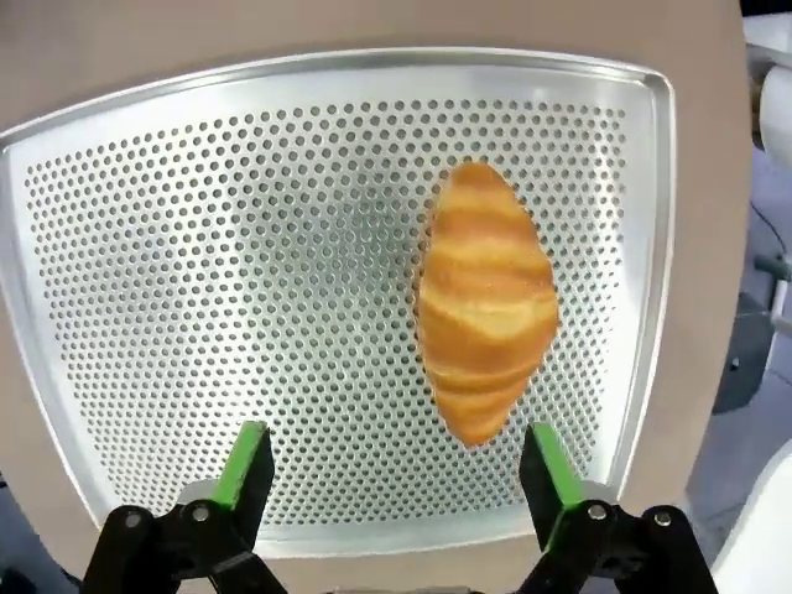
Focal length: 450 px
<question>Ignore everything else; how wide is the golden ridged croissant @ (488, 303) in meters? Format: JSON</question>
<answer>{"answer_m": 0.065}</answer>
